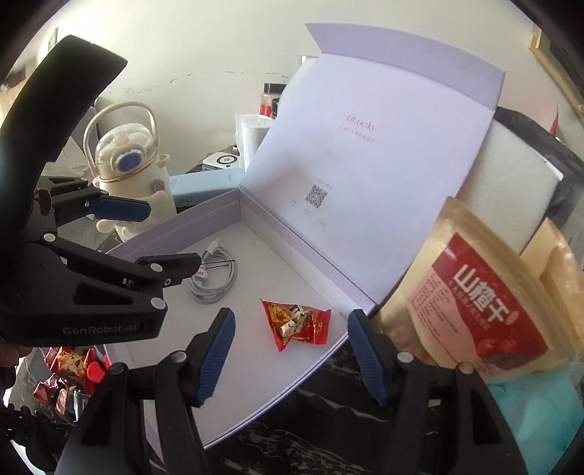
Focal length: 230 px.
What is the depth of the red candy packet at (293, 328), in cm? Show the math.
Actual size: about 5.4 cm
Edges: (269, 325), (327, 332)
Apparent size = sqrt((327 - 269)^2 + (332 - 325)^2) = 58 px
Distance = focal length * actual size / apparent size = 230 * 5.4 / 58 = 21.4 cm
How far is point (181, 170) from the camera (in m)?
0.64
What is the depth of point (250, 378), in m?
0.18
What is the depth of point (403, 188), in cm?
17.0
